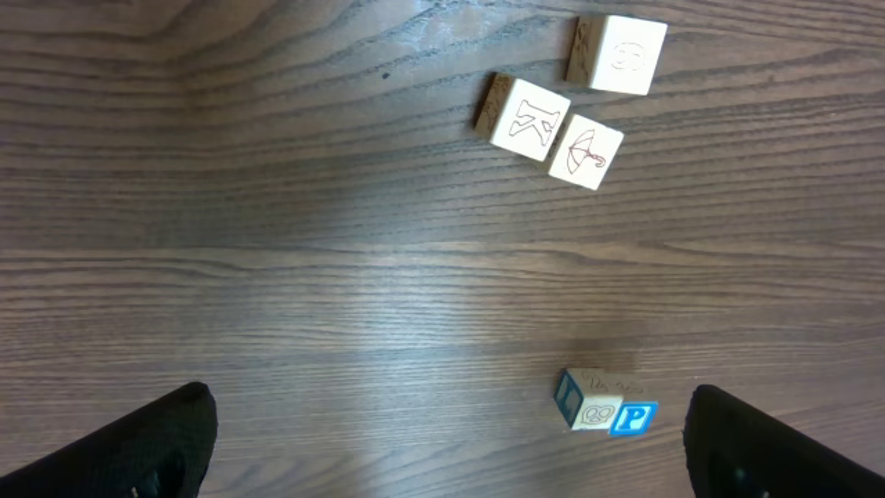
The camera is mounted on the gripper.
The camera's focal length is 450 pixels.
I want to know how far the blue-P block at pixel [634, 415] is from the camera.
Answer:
Approximately 12.0 inches.
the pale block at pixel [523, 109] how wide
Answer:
Approximately 1.4 inches.
